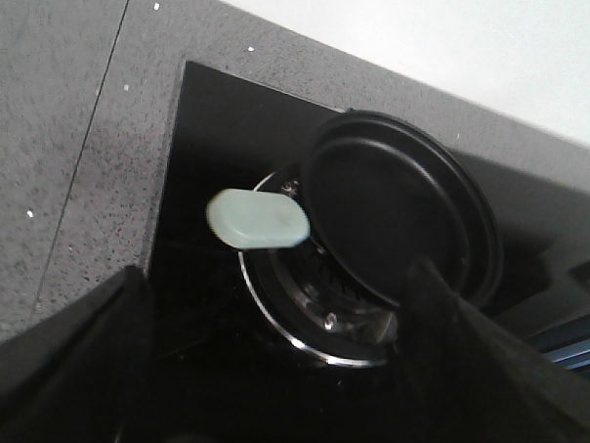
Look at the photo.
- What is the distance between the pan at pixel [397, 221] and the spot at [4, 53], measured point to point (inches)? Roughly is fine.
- 13 in
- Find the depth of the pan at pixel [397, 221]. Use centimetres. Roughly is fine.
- 36 cm
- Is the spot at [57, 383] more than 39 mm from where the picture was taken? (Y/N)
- Y
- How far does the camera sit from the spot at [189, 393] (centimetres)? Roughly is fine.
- 31 cm
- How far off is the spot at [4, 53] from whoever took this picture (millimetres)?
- 374 mm
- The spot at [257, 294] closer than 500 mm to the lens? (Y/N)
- Y
